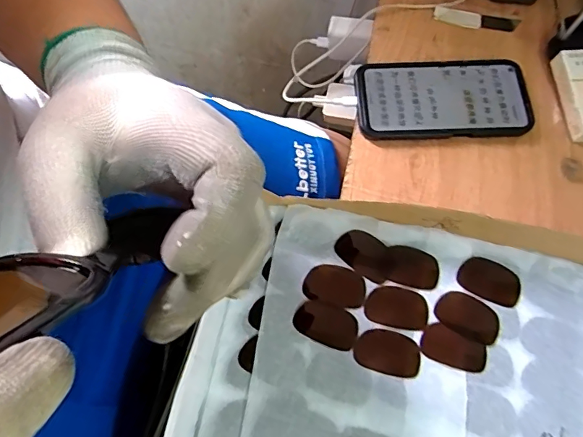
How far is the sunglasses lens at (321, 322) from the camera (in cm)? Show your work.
Opposite edges: (295, 312), (356, 338)
Real size ≈ 5.3 cm
Size in the image = √((356 − 295)² + (338 − 312)²) = 66 px
Focal length ≈ 460 px
Distance = focal length × real size ÷ size in the image = 460 × 5.3 ÷ 66 = 36.9 cm
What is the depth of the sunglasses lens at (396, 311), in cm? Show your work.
Opposite edges: (365, 300), (428, 314)
Real size ≈ 5.2 cm
Size in the image = √((428 − 365)² + (314 − 300)²) = 65 px
Distance = focal length × real size ÷ size in the image = 460 × 5.2 ÷ 65 = 36.8 cm
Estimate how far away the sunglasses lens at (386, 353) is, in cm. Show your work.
Opposite edges: (355, 344), (420, 362)
Real size ≈ 5.3 cm
Size in the image = √((420 − 355)² + (362 − 344)²) = 67 px
Distance = focal length × real size ÷ size in the image = 460 × 5.3 ÷ 67 = 36.4 cm
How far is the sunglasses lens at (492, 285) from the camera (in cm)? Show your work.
Opposite edges: (457, 270), (520, 294)
Real size ≈ 5.5 cm
Size in the image = √((520 − 457)² + (294 − 270)²) = 67 px
Distance = focal length × real size ÷ size in the image = 460 × 5.5 ÷ 67 = 37.8 cm
